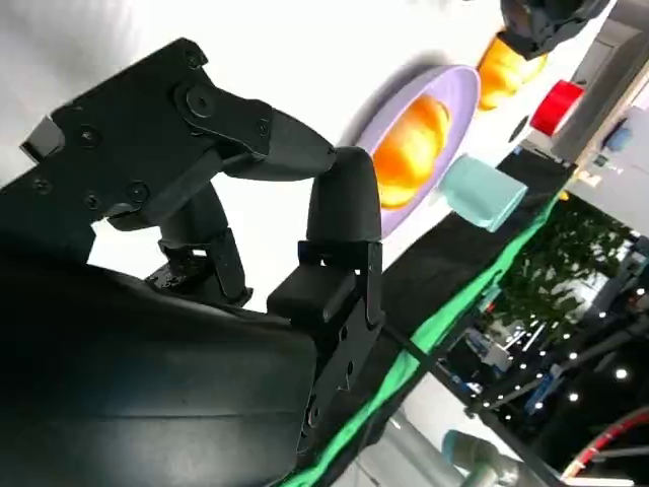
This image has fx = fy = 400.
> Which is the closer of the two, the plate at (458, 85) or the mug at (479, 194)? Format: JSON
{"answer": "plate"}
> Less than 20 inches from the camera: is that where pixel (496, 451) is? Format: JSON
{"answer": false}
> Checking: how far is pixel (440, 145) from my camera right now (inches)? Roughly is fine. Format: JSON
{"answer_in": 13}
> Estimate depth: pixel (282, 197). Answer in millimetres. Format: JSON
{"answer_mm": 292}
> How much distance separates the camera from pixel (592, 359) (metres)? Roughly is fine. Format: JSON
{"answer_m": 4.85}
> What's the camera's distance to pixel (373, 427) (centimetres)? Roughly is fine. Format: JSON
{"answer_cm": 113}
